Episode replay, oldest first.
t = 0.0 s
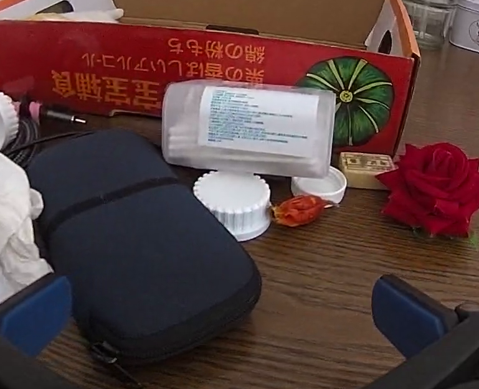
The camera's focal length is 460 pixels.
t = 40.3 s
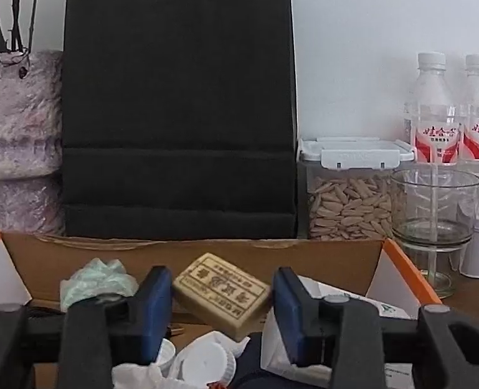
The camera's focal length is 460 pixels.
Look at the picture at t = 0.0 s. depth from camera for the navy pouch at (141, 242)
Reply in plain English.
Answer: The depth is 6.9 in.
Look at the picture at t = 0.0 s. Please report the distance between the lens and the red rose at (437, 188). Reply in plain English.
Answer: It's 8.5 in away.
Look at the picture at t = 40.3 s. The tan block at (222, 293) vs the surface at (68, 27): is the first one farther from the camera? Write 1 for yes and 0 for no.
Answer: 0
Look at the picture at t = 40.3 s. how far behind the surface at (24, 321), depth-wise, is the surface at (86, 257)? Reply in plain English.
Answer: The surface at (86, 257) sits 11.0 in further back.
